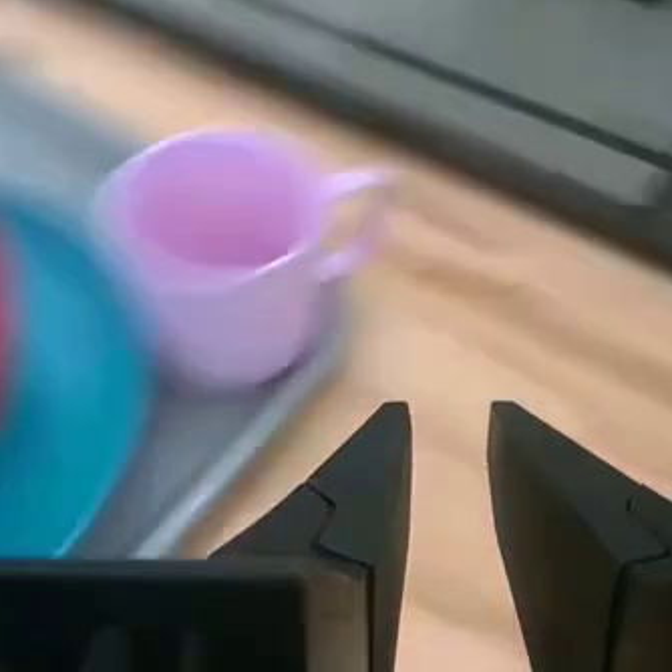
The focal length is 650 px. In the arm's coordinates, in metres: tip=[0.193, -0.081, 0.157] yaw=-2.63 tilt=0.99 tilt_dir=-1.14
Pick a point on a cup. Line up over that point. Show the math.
Cup: at (234, 250)
Where the gripper would land: (358, 627)
Offset right in the picture ≈ -0.067 m
Offset up in the picture ≈ 0.160 m
Picture right, in the arm's axes = (cos(yaw), sin(yaw)) = (cos(-2.63), sin(-2.63)) = (-0.872, -0.490)
Picture up, in the arm's axes = (-sin(yaw), cos(yaw)) = (0.490, -0.872)
Move = offset right · picture right + offset up · picture up = -0.067 · (-0.872, -0.490) + 0.160 · (0.490, -0.872) = (0.137, -0.107) m
New position = tip + move = (0.193, -0.081) + (0.137, -0.107) = (0.330, -0.188) m
Distance to move = √(0.137² + (-0.107)²) = 0.174 m
Lined up before moving (within 0.02 m)? 0.174 ≥ 0.02, so no
